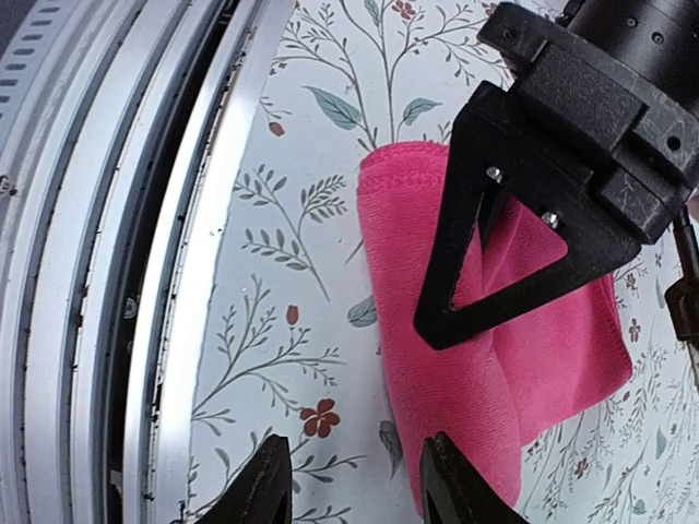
What is the depth value of the spot at <437, 413>? (in mm) No need to be exact.
127 millimeters
what depth is the spot at <249, 491> at
(in mm) No need to be exact.
65 millimeters
How far is the spot at <130, 444> from where the picture was taken? (in mm) No need to be exact.
148 millimeters
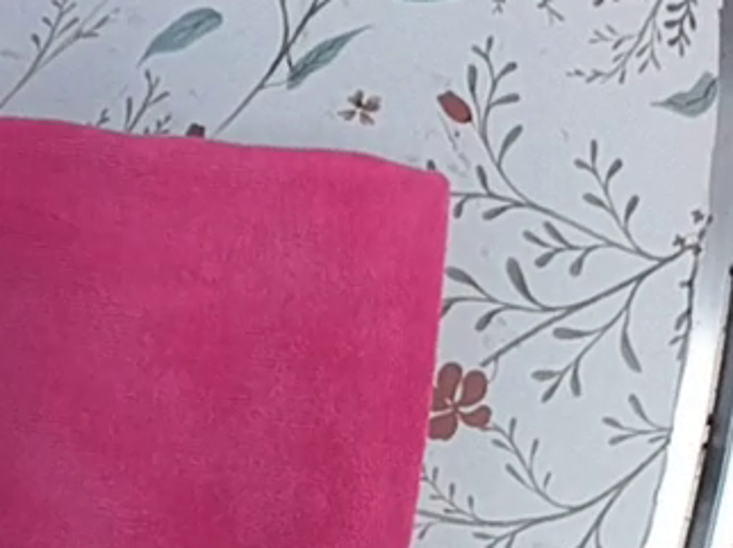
What is the depth value of the spot at <561, 426>? (in mm) No need to be exact.
182 millimeters
what depth is the spot at <171, 178> at
(in mm) No need to be exact.
179 millimeters
How far is the spot at <78, 251> from where the picture was taken? (in mm) No need to be exact.
172 millimeters
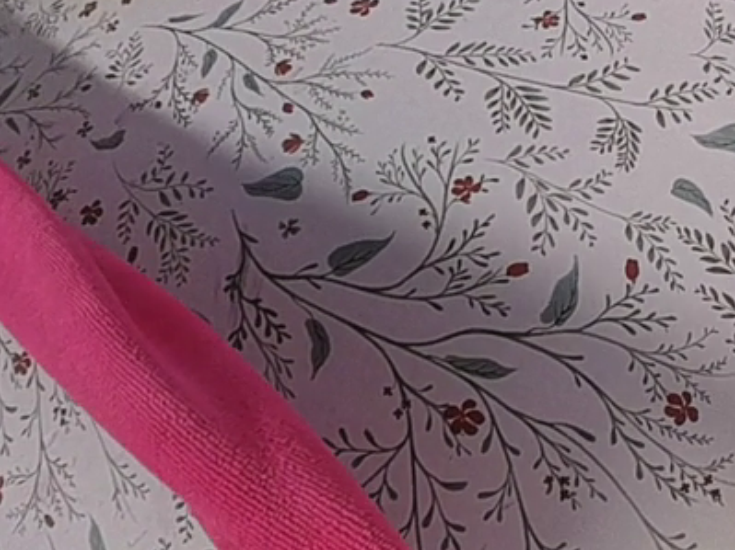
What is the depth value of the spot at <592, 482>? (in mm) No need to be exact.
228 millimeters
what depth is the spot at <444, 227> at
(in mm) No need to be exact.
285 millimeters
How far is the spot at <614, 52> from where the picture was taken? (in mm) No need to be exact.
296 millimeters
